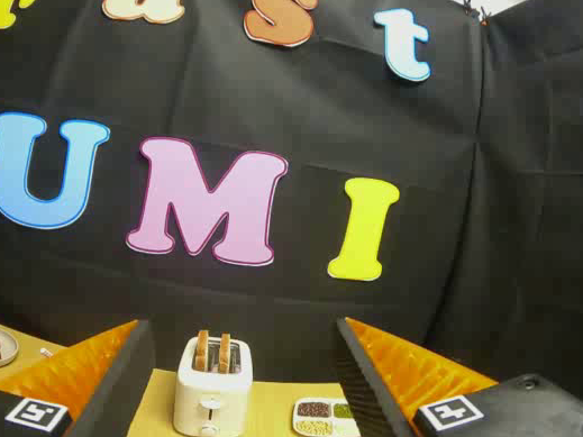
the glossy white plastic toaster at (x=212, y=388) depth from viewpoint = 497 mm.
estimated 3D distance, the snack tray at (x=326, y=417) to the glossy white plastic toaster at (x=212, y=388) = 272 mm.
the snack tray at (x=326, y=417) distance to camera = 623 mm.
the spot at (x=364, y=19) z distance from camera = 887 mm.
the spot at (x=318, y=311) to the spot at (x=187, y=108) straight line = 639 mm.
